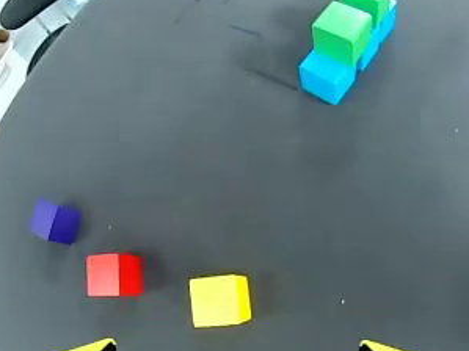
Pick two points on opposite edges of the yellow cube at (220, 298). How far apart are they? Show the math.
Actual size ≈ 3.0 cm
Edge pixels: (218, 276), (223, 326)
Size in the image = √((223 - 218)² + (326 - 276)²) = 50 px
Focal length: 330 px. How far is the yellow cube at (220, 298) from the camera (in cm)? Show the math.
Distance = focal length × actual size / size in the image = 330 × 3.0 / 50 = 19.8 cm
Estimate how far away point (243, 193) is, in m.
0.23
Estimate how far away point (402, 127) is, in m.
0.21
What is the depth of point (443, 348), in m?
0.18
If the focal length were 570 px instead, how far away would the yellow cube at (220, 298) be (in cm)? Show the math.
Distance = focal length × actual size / size in the image = 570 × 3.0 / 50 = 34.2 cm
